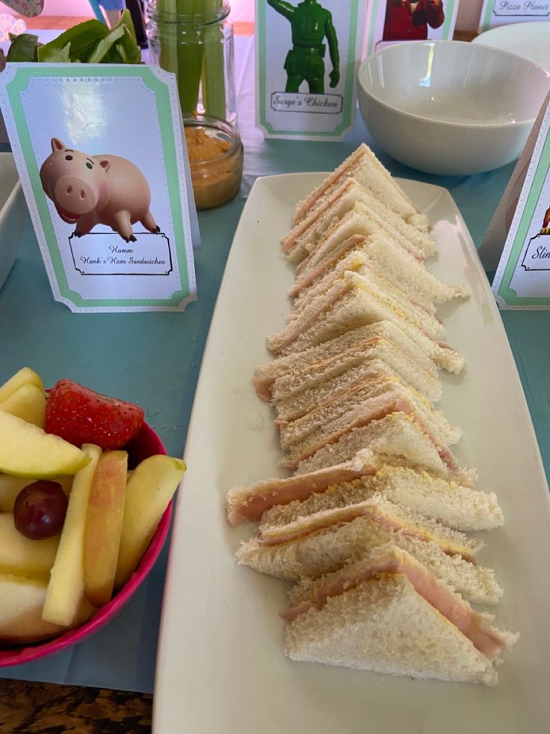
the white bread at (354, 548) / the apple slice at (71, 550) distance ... 0.115 metres
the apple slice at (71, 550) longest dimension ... 0.068 metres
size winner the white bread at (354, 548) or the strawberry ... the white bread
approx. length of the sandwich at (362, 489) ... 0.121 metres
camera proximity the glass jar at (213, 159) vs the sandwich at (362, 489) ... the sandwich
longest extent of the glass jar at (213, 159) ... 0.060 metres
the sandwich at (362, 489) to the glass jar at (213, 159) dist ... 0.269 metres
